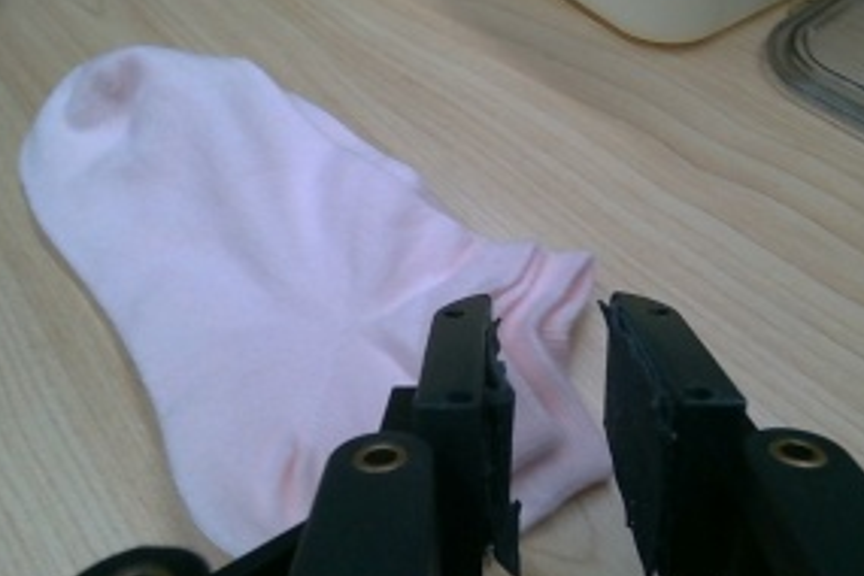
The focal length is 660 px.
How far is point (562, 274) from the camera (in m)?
0.17
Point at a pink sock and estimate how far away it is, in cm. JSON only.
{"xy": [268, 250], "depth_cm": 17.5}
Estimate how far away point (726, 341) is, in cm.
16.5
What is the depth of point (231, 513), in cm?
13.7
